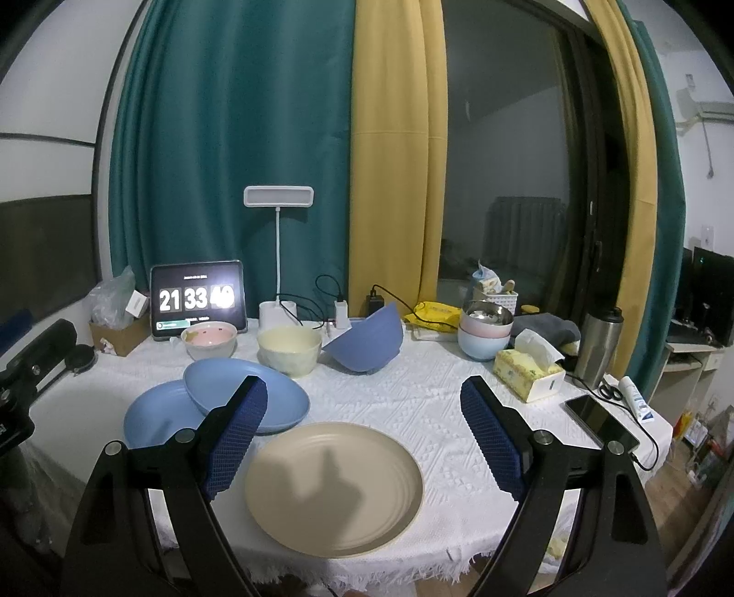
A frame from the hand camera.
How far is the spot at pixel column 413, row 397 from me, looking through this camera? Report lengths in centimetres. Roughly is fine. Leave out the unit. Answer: 45
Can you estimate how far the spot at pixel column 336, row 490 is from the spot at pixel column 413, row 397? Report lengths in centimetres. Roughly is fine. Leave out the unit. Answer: 22
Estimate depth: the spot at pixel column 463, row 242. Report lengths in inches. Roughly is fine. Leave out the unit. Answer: 45
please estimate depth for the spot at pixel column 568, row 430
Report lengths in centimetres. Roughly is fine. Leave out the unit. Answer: 32
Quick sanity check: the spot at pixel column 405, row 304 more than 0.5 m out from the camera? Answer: yes
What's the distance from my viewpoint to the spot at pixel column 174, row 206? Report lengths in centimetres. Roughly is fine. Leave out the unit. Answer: 58
